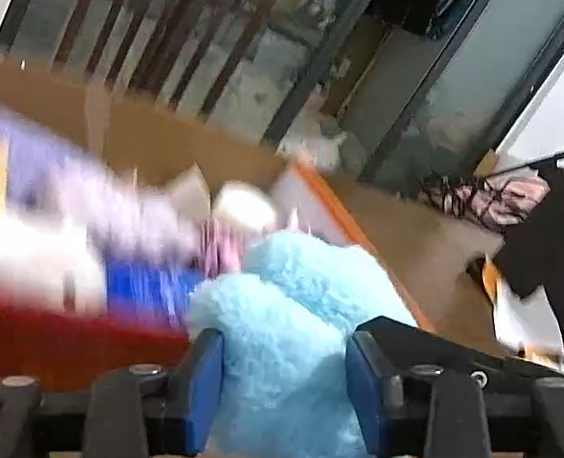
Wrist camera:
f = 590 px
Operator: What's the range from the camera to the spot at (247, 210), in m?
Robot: It's about 0.458 m away.
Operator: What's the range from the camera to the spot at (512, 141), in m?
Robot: It's about 2.811 m away.
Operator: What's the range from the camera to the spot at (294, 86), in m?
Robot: It's about 2.305 m away.
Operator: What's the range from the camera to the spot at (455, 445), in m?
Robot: It's about 0.077 m away.
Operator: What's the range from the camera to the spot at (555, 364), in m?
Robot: It's about 0.580 m away.
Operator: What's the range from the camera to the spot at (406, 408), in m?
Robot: It's about 0.101 m away.
